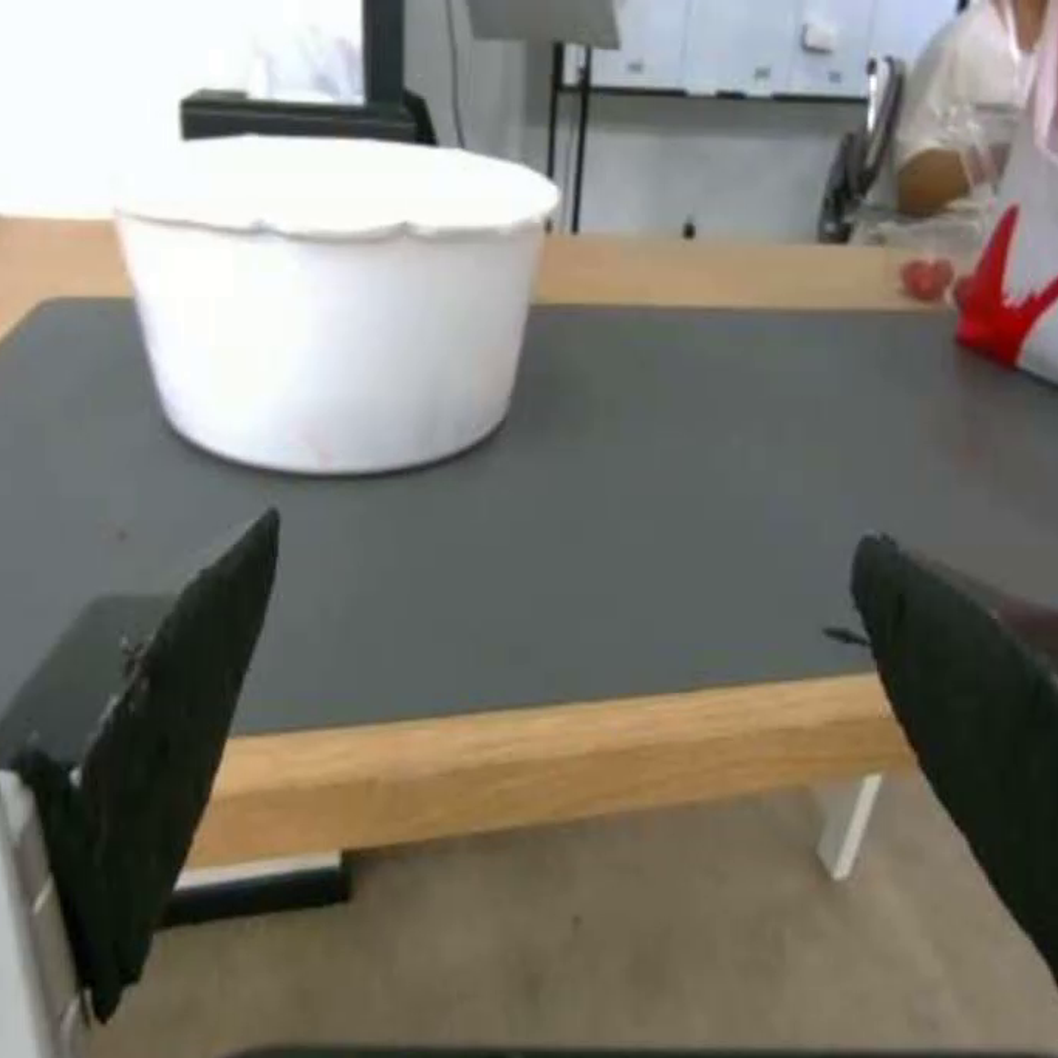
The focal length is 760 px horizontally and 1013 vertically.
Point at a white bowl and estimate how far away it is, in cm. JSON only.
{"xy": [333, 288], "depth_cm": 30.6}
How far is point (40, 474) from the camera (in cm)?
32.9
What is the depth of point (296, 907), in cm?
108.9
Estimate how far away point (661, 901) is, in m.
1.142
